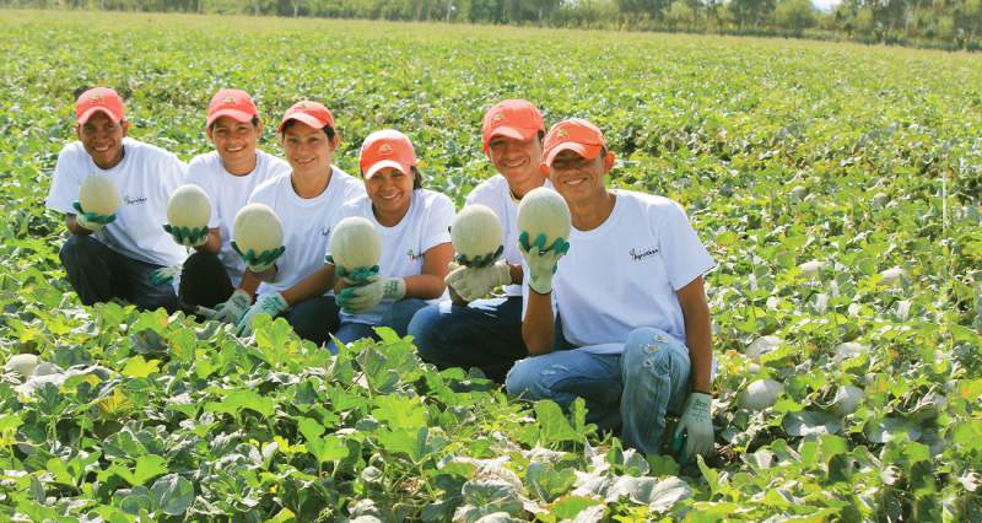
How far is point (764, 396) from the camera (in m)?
3.500
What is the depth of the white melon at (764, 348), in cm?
389.8
